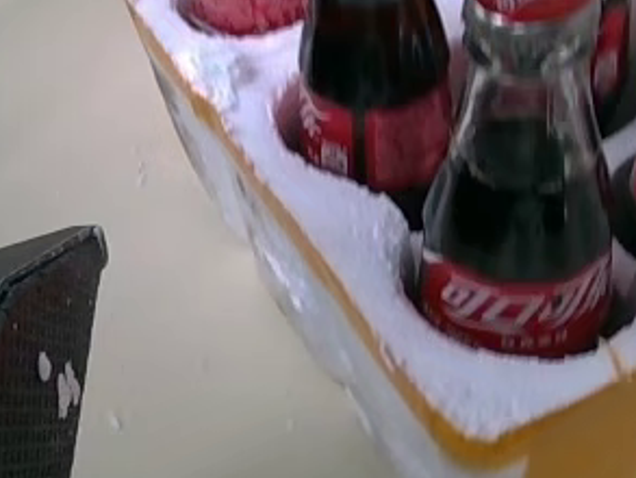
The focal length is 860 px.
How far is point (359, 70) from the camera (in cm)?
25.1
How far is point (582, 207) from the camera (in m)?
0.200
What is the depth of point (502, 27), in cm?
17.5
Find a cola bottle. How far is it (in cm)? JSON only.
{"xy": [515, 235], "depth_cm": 20.0}
